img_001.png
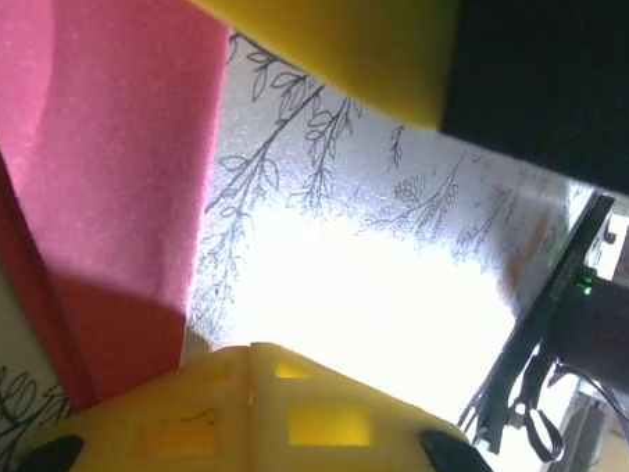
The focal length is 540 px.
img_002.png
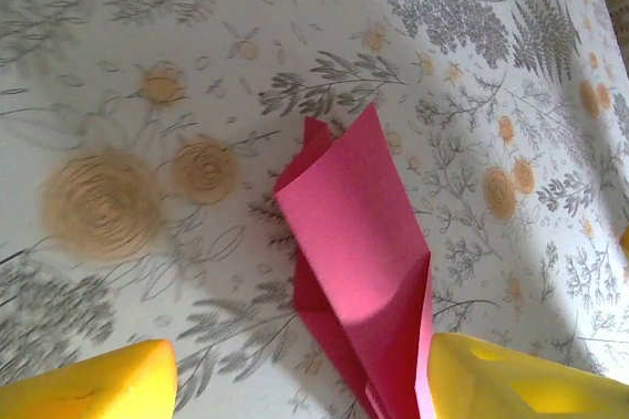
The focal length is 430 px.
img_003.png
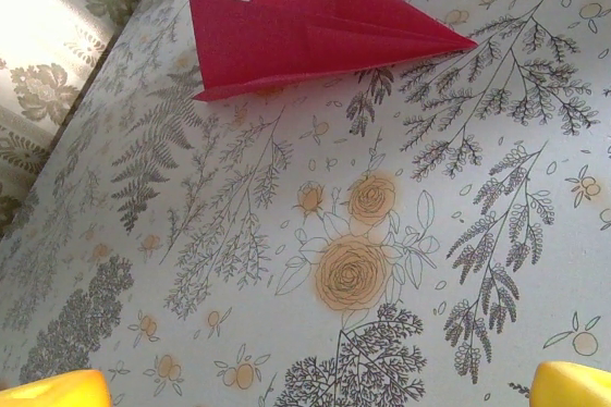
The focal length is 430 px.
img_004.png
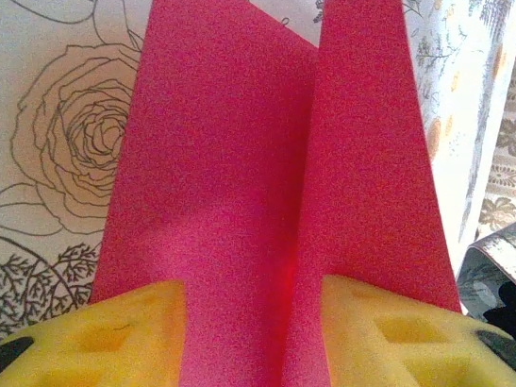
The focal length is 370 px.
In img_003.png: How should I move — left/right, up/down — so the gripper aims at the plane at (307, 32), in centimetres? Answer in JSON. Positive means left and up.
{"left_cm": 0.5, "up_cm": 7.0}
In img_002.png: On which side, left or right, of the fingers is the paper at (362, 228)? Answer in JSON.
{"estimate": "right"}
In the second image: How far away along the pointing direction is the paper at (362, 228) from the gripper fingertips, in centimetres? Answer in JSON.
{"estimate_cm": 10.1}
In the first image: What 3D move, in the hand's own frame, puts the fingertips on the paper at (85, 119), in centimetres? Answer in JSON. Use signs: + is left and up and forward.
{"left_cm": 1.9, "up_cm": 5.2, "forward_cm": -1.4}
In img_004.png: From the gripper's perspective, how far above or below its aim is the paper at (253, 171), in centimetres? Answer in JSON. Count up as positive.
{"up_cm": 2.1}
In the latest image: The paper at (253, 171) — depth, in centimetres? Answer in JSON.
{"estimate_cm": 11.1}
